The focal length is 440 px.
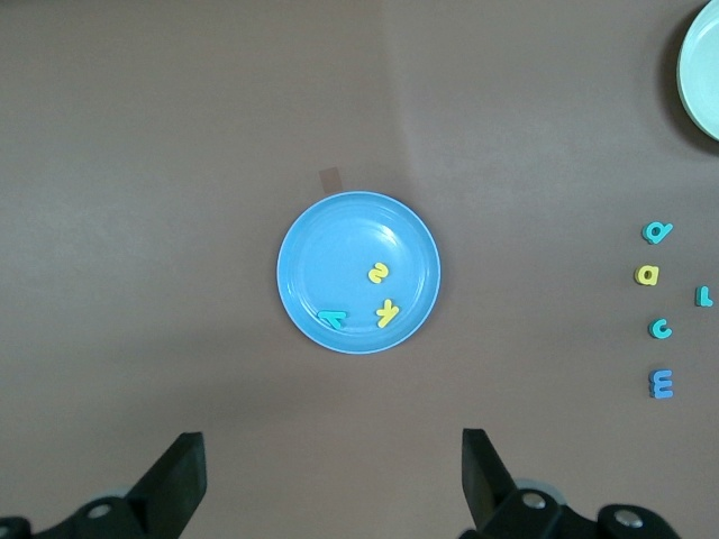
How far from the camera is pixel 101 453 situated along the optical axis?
0.567 m

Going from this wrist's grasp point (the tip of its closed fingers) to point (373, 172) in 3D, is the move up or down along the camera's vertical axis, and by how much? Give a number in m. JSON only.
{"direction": "up", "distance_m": 0.189}

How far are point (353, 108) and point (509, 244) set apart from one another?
258 mm

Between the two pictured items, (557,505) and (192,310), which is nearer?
(557,505)

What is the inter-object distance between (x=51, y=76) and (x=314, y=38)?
1.065ft

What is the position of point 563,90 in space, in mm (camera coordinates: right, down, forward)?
(248, -228, 534)

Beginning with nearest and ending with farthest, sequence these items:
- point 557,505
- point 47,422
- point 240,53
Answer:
point 557,505 < point 240,53 < point 47,422

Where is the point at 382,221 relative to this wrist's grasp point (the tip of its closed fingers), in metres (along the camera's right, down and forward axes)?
(0.034, -0.127, 0.374)

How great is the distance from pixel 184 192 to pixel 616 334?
0.579m

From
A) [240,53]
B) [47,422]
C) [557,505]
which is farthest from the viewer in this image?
[47,422]

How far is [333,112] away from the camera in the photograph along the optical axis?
53.4cm

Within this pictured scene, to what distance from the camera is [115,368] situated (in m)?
0.558

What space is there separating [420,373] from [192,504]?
444 mm

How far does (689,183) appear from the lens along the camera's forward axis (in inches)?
21.43

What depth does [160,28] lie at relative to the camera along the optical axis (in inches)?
20.62

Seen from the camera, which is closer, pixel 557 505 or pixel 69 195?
pixel 557 505

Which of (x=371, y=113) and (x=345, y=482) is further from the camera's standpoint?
(x=345, y=482)

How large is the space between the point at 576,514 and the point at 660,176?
1.878 feet

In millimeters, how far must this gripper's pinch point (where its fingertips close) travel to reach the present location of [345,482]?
460

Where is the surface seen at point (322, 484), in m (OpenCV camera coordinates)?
(-0.053, 0.278, 0.572)

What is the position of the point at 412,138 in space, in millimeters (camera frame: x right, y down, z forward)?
(62, -168, 538)

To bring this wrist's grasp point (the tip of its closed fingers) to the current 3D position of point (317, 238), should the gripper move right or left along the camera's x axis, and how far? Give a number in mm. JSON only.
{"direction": "left", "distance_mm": 46}

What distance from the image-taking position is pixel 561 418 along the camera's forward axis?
1.861ft

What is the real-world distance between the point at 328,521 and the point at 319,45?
611 mm

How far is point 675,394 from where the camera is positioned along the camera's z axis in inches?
22.28

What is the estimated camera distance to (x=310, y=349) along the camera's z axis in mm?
558

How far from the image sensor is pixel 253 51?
20.75 inches
